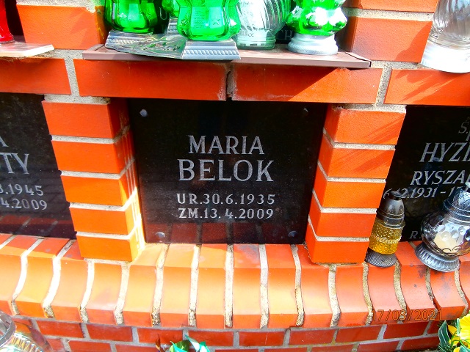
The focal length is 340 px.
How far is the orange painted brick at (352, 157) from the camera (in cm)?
72.1
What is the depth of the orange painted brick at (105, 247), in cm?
81.1
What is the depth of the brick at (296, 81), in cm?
64.2
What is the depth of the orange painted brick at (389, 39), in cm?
61.1
